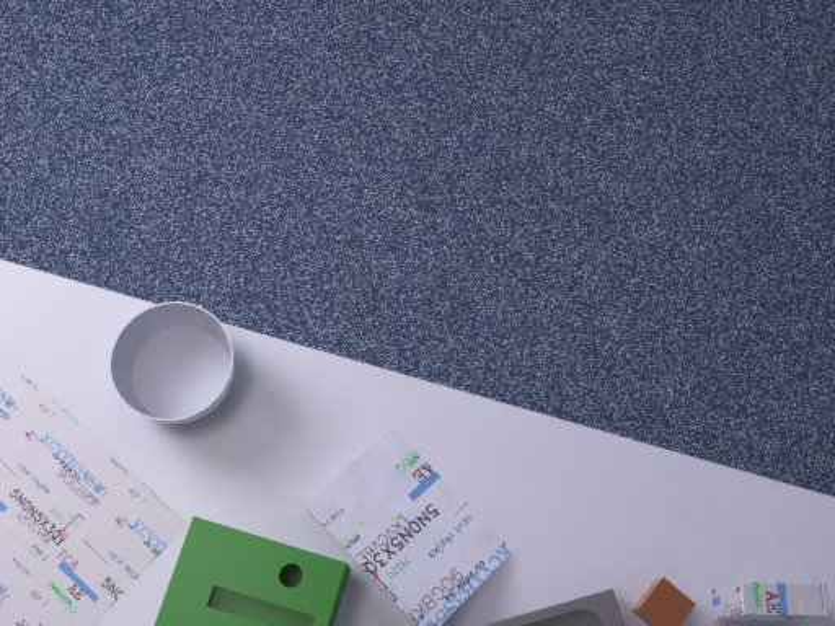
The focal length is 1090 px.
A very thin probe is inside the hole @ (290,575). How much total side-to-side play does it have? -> approx. 14 millimeters
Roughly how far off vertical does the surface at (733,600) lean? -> approx. 0°
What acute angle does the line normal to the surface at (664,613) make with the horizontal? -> approx. 89°
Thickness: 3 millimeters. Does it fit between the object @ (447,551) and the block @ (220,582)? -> yes
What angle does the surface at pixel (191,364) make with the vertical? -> approx. 90°
